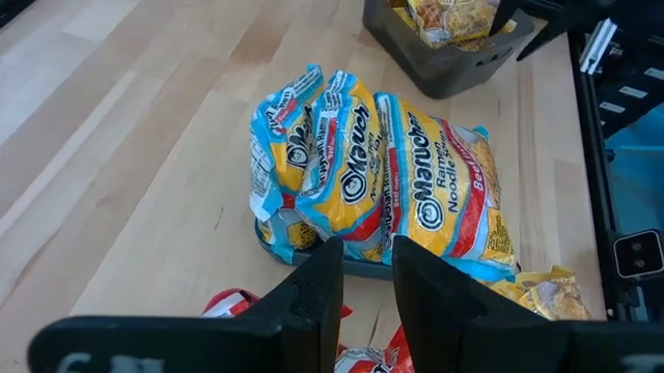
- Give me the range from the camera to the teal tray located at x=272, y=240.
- About 244 mm
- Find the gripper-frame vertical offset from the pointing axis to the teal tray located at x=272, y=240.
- 63 mm down
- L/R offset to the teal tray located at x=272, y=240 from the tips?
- 56 mm left
